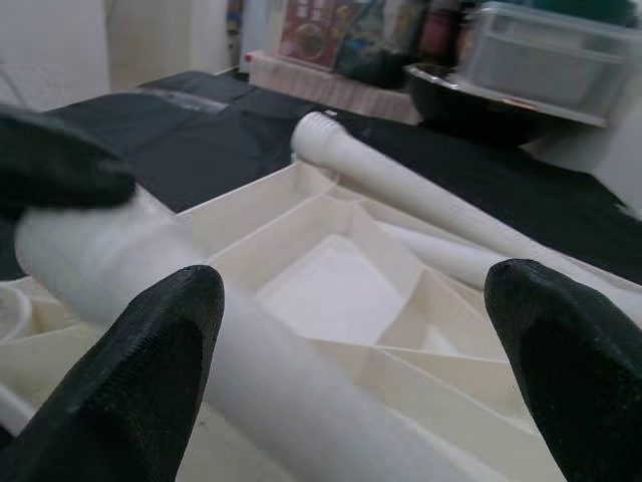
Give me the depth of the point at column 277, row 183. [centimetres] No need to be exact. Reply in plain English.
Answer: The range from the camera to the point at column 277, row 183 is 37 centimetres.
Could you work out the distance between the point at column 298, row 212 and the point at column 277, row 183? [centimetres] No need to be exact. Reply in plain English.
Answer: Measured point to point, the point at column 298, row 212 and the point at column 277, row 183 are 6 centimetres apart.
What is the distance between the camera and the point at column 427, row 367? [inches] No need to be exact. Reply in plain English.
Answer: Looking through the camera, the point at column 427, row 367 is about 8 inches away.
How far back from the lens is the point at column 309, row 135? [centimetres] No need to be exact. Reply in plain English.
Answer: The point at column 309, row 135 is at a depth of 41 centimetres.
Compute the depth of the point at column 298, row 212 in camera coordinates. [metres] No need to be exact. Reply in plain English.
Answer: The camera sees the point at column 298, row 212 at a depth of 0.32 metres.
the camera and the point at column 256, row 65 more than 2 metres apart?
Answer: no
